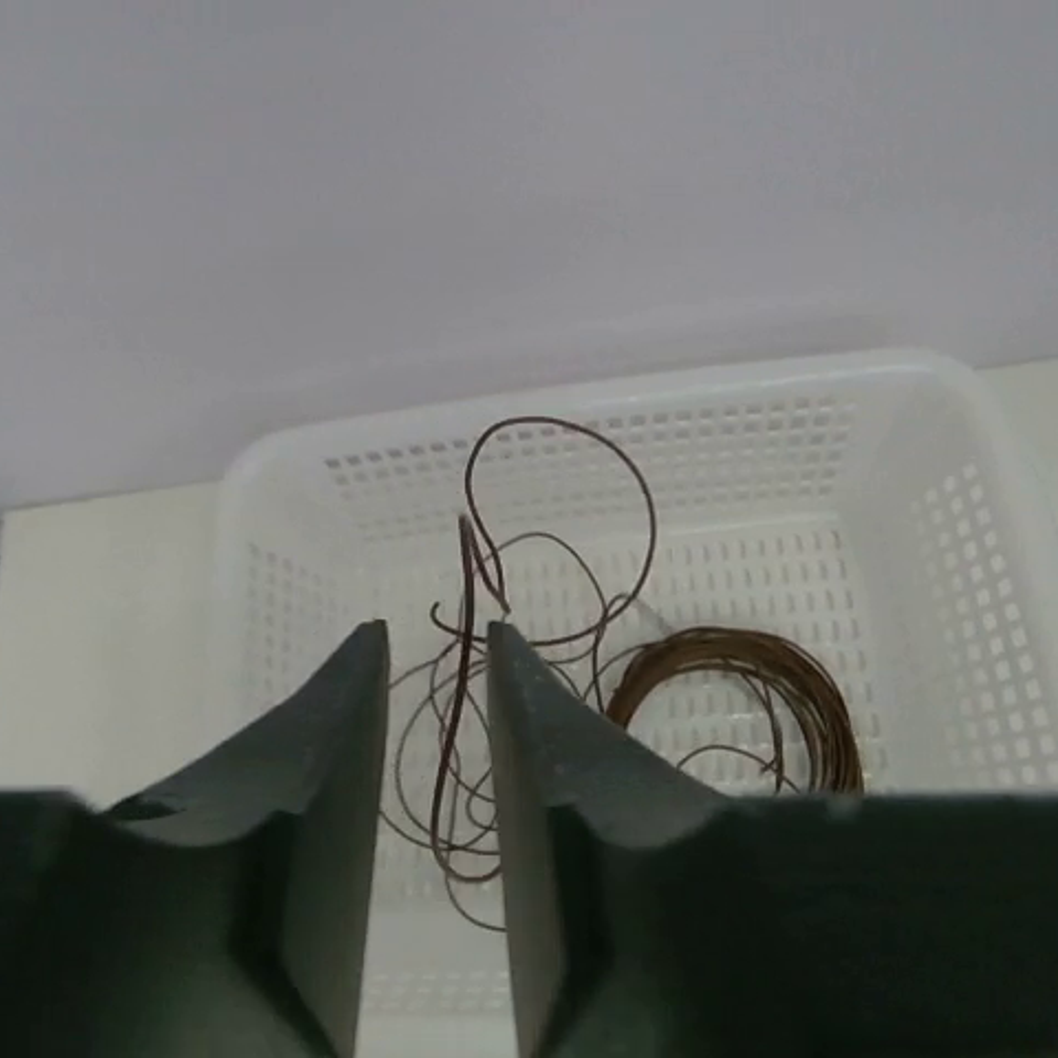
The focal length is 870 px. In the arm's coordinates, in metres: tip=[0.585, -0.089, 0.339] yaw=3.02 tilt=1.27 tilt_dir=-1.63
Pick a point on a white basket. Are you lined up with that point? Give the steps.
White basket: pixel (847, 505)
Spot straight below the gripper: (565, 801)
Offset right in the picture ~ 0.151 m
Offset up in the picture ~ 0.139 m
Picture right, in the arm's axes = (cos(yaw), sin(yaw)) = (cos(3.02), sin(3.02)) = (-0.993, 0.121)
Picture up, in the arm's axes = (-sin(yaw), cos(yaw)) = (-0.121, -0.993)
Move = offset right * picture right + offset up * picture up = 0.151 * (-0.993, 0.121) + 0.139 * (-0.121, -0.993) = (-0.167, -0.120) m
Goal = tip + move = (0.585, -0.089) + (-0.167, -0.120) = (0.418, -0.209) m
Length of the move = sqrt((-0.167)**2 + (-0.120)**2) = 0.206 m
Lined up (within 0.02 m)? 0.206 >= 0.02, so no
